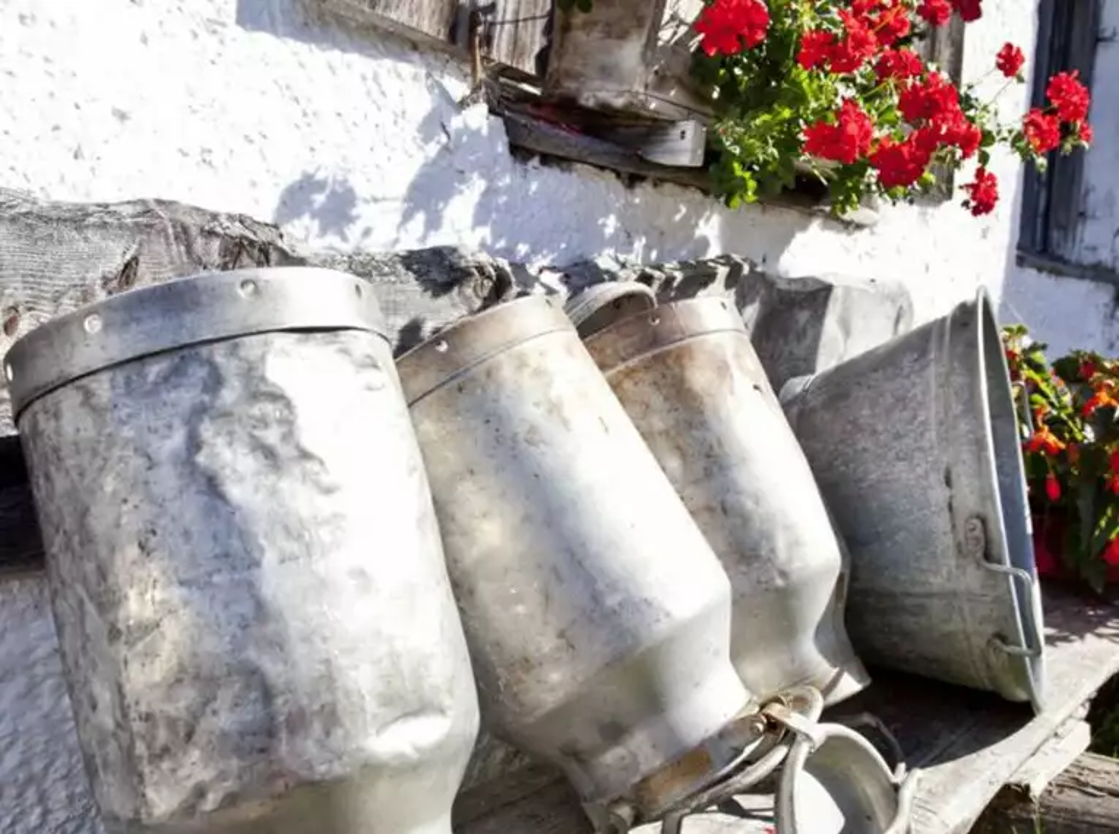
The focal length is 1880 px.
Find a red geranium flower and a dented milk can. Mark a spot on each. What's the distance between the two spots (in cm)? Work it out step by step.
Red geranium flower: pixel (841, 135), depth: about 240.5 cm
Dented milk can: pixel (574, 564), depth: about 168.7 cm
Difference across the image: about 60.3 cm
Depth difference = 240.5 - 168.7 = 71.8 cm
Distance = sqrt(difference across the image^2 + depth difference^2) = sqrt(60.3^2 + 71.8^2) = 93.8 cm
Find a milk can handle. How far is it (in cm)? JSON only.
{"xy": [604, 299], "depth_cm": 187.1}
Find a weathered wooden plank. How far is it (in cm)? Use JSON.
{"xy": [644, 168], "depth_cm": 245.6}
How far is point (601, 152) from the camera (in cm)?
239.0
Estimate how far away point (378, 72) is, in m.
2.075
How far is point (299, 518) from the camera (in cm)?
150.7
